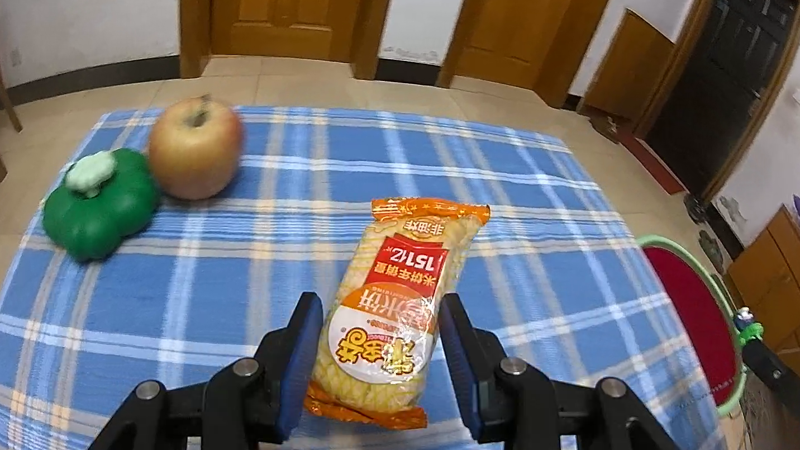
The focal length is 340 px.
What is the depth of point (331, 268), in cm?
20.0
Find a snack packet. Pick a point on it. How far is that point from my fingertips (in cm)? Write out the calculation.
Where the fingertips would meet: pixel (383, 303), depth ≈ 13.1 cm
Snack packet: pixel (394, 314), depth ≈ 11.0 cm
Ahead = object depth - fingertip depth = 11.0 - 13.1 = -2.1 cm
Right of the fingertips ≈ 0.4 cm
Down from the fingertips ≈ -0.2 cm
Distance = sqrt(ahead^2 + right^2 + down^2) = sqrt((-2.1)^2 + 0.4^2 + (-0.2)^2) = 2.1 cm
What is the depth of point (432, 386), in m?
0.16
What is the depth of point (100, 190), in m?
0.17
